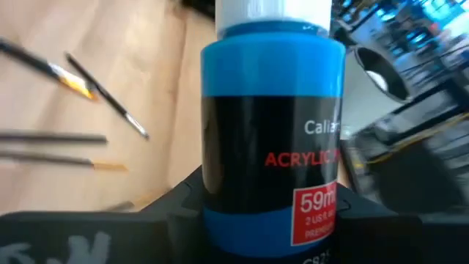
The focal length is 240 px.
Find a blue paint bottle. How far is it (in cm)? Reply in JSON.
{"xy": [272, 63], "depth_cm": 5.4}
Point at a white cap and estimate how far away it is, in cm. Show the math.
Pixel: (238, 12)
Endpoints: (215, 16), (330, 16)
Size in pixels = 330 - 215 = 115 px
True size ≈ 3.1 cm
Depth = focal length · true size / size in pixels = 240 · 3.1 / 115 = 6.5 cm
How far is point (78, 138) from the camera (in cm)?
25.0
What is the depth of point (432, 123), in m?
2.33
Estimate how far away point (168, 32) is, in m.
0.41
